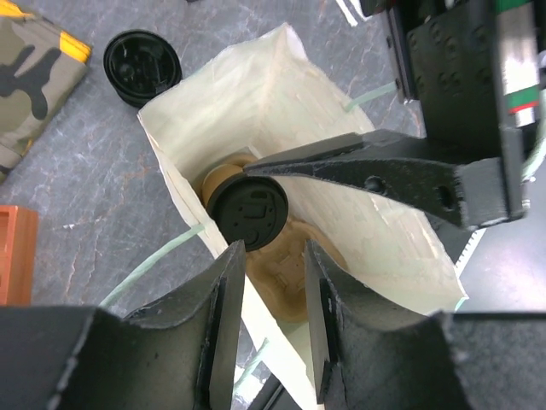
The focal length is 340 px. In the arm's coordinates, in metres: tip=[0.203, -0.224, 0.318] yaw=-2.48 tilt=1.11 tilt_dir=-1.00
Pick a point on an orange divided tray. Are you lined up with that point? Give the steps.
Orange divided tray: pixel (18, 221)
Spot straight below the gripper: (238, 270)
Offset right in the image ≈ -0.246 m
Offset up in the image ≈ 0.051 m
Image right, in the arm's axes = (cos(yaw), sin(yaw)) = (cos(-2.48), sin(-2.48)) = (-0.789, -0.614)
Image up, in the arm's axes = (-sin(yaw), cos(yaw)) = (0.614, -0.789)
Move = offset right · image right + offset up · image up = -0.246 · (-0.789, -0.614) + 0.051 · (0.614, -0.789) = (0.225, 0.111) m
Goal = tip + move = (0.203, -0.224) + (0.225, 0.111) = (0.428, -0.113) m
Length of the move = √(0.225² + 0.111²) = 0.251 m
Lined up (within 0.02 m)? 0.251 ≥ 0.02, so no
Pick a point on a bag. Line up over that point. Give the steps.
Bag: pixel (260, 102)
Spot straight below the gripper: (238, 270)
Offset right in the image ≈ 0.007 m
Offset up in the image ≈ 0.143 m
Image right, in the arm's axes = (cos(yaw), sin(yaw)) = (cos(-2.48), sin(-2.48)) = (-0.789, -0.614)
Image up, in the arm's axes = (-sin(yaw), cos(yaw)) = (0.614, -0.789)
Move = offset right · image right + offset up · image up = 0.007 · (-0.789, -0.614) + 0.143 · (0.614, -0.789) = (0.082, -0.117) m
Goal = tip + move = (0.203, -0.224) + (0.082, -0.117) = (0.285, -0.341) m
Length of the move = √(0.082² + (-0.117)²) = 0.143 m
Lined up before the move (within 0.02 m)? 0.143 ≥ 0.02, so no
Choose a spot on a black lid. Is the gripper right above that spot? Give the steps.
Black lid: pixel (141, 61)
Spot straight below the gripper: (238, 270)
Offset right in the image ≈ -0.133 m
Offset up in the image ≈ 0.262 m
Image right, in the arm's axes = (cos(yaw), sin(yaw)) = (cos(-2.48), sin(-2.48)) = (-0.789, -0.614)
Image up, in the arm's axes = (-sin(yaw), cos(yaw)) = (0.614, -0.789)
Move = offset right · image right + offset up · image up = -0.133 · (-0.789, -0.614) + 0.262 · (0.614, -0.789) = (0.266, -0.125) m
Goal = tip + move = (0.203, -0.224) + (0.266, -0.125) = (0.469, -0.349) m
Length of the move = √(0.266² + (-0.125)²) = 0.294 m
Lined up (within 0.02 m)? 0.294 ≥ 0.02, so no
